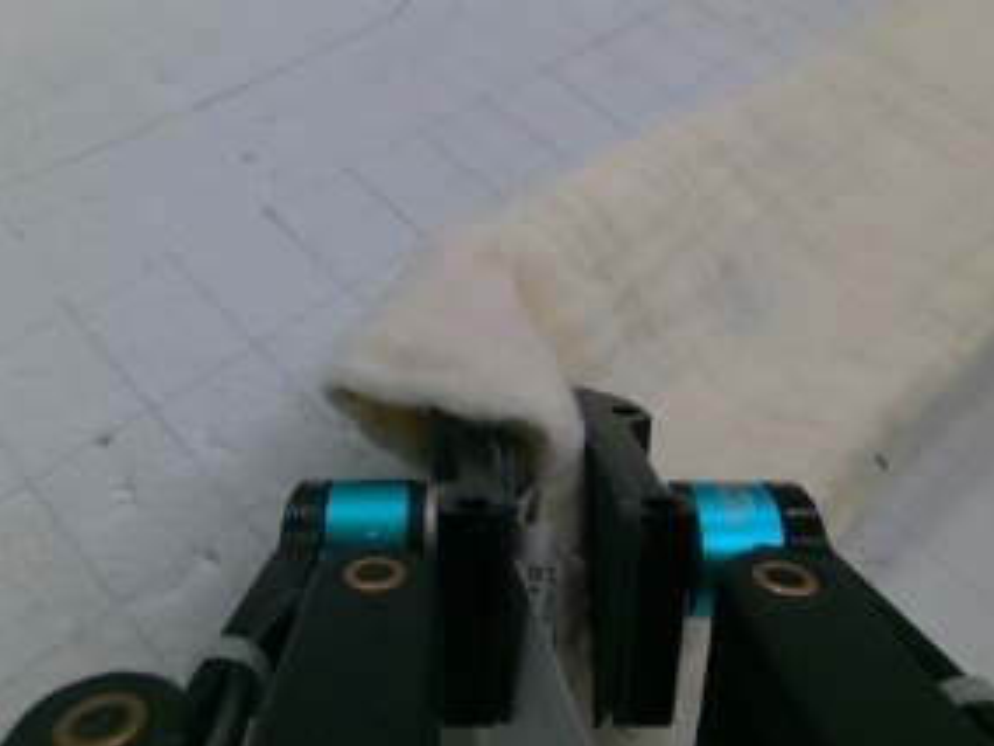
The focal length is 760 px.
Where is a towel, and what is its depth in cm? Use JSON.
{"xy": [796, 264], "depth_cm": 13.3}
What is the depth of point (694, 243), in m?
0.132
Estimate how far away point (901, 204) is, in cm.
14.1
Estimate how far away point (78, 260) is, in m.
0.131
